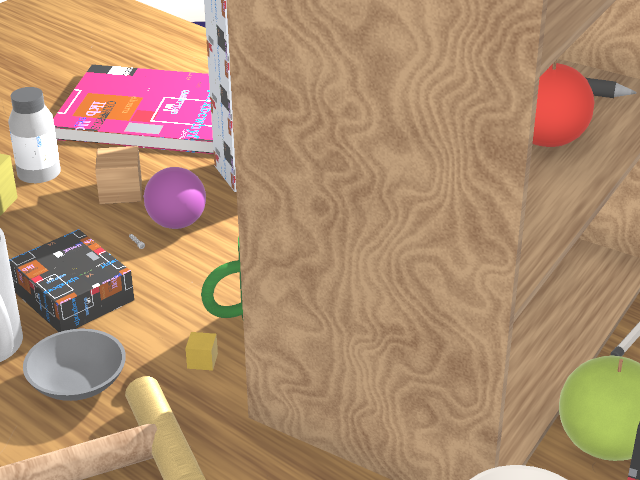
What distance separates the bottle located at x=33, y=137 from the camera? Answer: About 1191 mm from the camera.
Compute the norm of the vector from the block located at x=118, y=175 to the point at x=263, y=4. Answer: Around 467 mm, point to point.
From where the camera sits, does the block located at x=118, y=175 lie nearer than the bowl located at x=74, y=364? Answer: no
